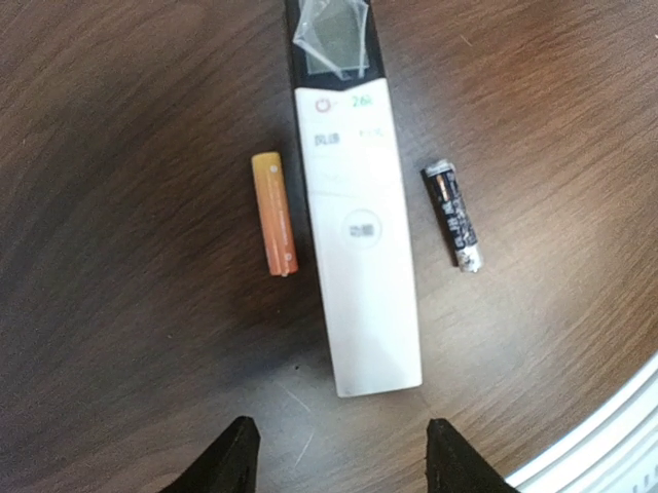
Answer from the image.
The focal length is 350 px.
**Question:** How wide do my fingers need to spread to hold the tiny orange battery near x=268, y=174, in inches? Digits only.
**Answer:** 0.4

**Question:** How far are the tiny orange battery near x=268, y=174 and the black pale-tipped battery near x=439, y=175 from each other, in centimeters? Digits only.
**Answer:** 5.9

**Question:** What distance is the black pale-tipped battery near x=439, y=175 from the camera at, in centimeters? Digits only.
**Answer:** 11.6

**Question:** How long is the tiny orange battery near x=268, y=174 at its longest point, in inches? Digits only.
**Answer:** 1.7

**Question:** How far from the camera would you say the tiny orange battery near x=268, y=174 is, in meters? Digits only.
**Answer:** 0.116

